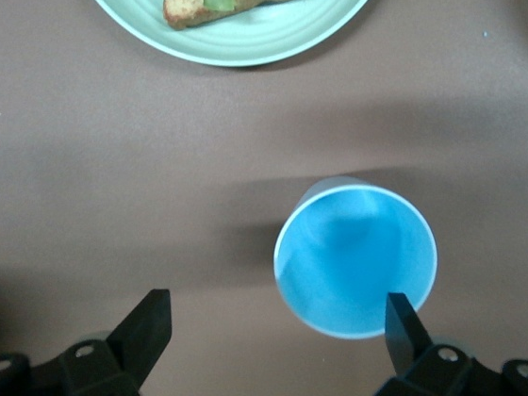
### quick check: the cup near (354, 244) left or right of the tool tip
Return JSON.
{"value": "right"}

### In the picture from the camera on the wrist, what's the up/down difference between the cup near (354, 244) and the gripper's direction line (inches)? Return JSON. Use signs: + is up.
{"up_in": 0.2}

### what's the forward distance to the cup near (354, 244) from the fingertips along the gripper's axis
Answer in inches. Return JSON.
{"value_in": 3.5}

